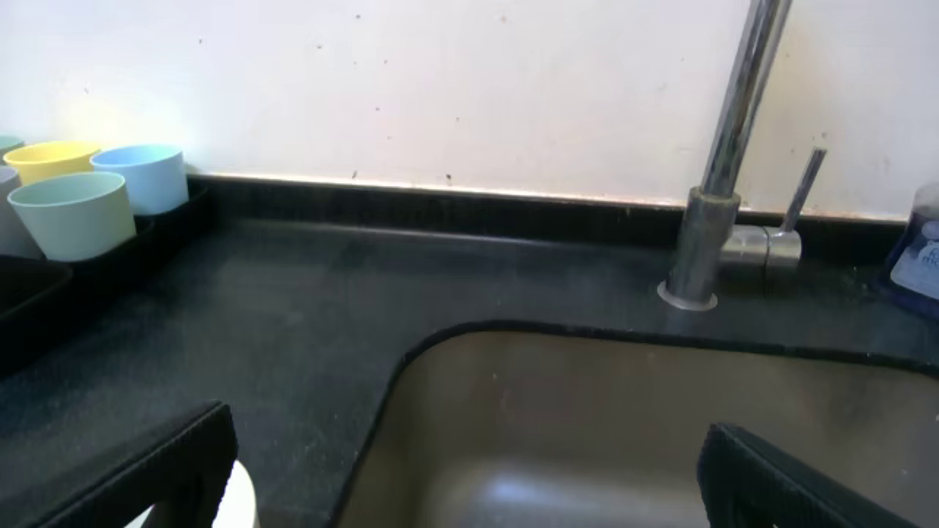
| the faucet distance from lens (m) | 0.370 |
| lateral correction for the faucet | right |
